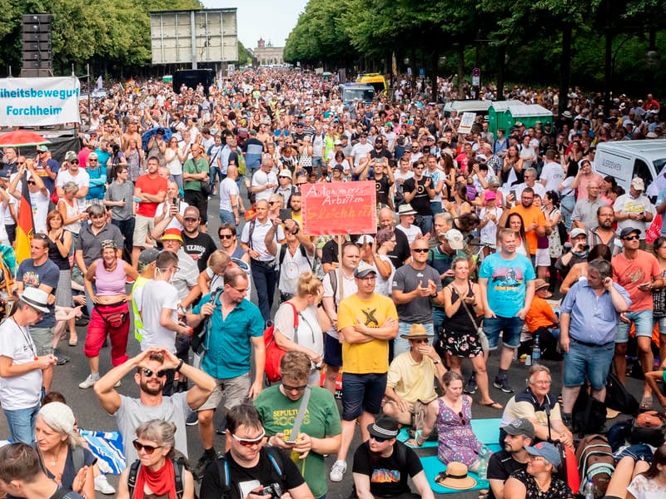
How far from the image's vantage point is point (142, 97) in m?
56.7

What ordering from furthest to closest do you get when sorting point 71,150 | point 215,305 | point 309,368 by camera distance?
point 71,150 → point 215,305 → point 309,368

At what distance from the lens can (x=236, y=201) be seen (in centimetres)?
1624

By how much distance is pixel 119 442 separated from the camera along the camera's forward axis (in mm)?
7426

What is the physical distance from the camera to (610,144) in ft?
61.9

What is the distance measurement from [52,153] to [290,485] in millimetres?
20215

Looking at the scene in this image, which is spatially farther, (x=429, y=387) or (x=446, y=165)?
(x=446, y=165)

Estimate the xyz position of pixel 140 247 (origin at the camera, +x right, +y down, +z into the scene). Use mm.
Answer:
(-2615, -37, 13894)

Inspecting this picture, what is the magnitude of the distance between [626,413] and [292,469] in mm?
5577

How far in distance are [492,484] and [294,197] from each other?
6.82 m

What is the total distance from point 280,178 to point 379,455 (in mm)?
10146

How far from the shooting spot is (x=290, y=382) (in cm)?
625

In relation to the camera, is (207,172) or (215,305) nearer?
(215,305)

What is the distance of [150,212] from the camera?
14568 mm

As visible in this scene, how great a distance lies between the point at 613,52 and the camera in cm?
5178

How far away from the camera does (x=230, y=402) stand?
8.56 meters

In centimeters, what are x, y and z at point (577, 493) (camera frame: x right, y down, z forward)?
(175, 178, 775)

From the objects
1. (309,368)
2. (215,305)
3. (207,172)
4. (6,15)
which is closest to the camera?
(309,368)

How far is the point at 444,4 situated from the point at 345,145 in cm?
1717

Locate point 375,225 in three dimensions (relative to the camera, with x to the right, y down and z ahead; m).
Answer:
(0.51, -0.29, 13.25)

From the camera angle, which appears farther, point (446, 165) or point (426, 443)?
point (446, 165)

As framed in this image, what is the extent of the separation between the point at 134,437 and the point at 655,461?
3396mm

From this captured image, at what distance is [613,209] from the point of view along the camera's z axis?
1343 cm
